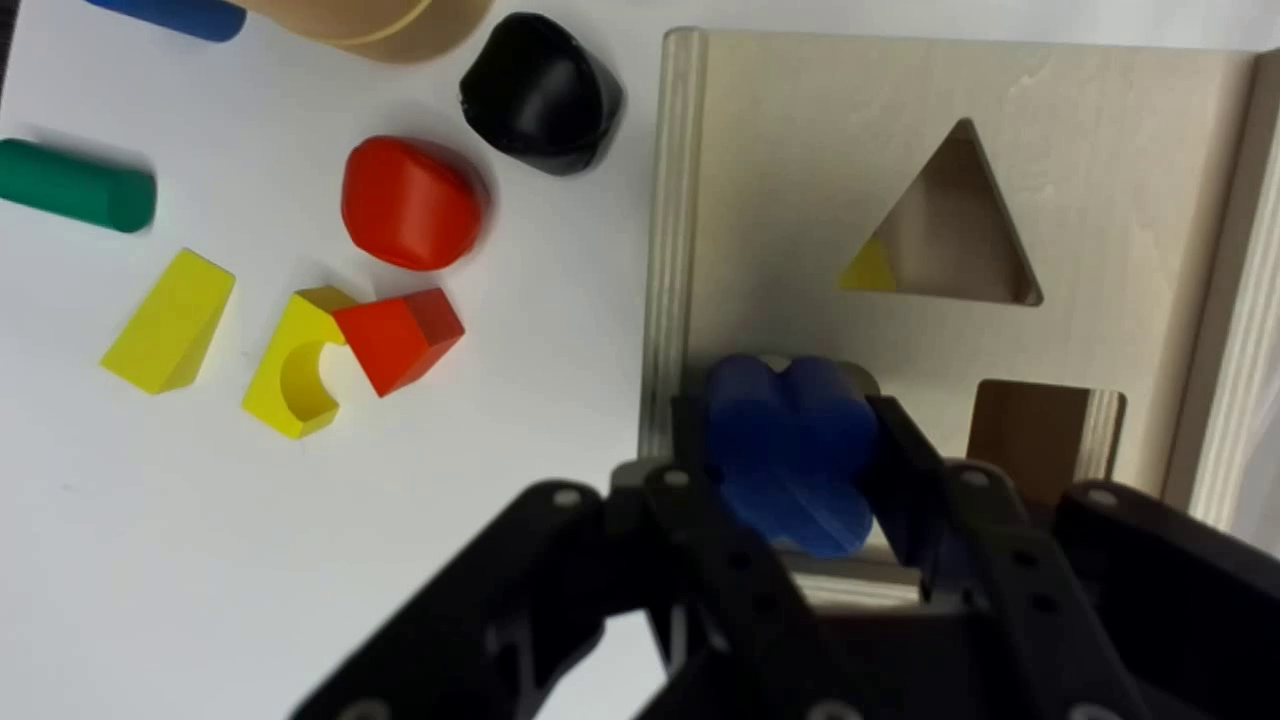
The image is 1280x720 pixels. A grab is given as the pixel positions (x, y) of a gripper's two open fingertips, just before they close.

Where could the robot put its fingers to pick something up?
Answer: [[400, 275], [448, 125]]

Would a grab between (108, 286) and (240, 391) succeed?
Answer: Yes

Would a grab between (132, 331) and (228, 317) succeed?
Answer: No

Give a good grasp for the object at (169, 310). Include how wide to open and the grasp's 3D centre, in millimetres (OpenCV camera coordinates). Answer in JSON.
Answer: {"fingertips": [[132, 297], [226, 351]], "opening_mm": 52, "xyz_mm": [-221, -18, 349]}

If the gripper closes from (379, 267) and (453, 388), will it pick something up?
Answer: Yes

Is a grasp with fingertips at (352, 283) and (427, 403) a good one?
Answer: No

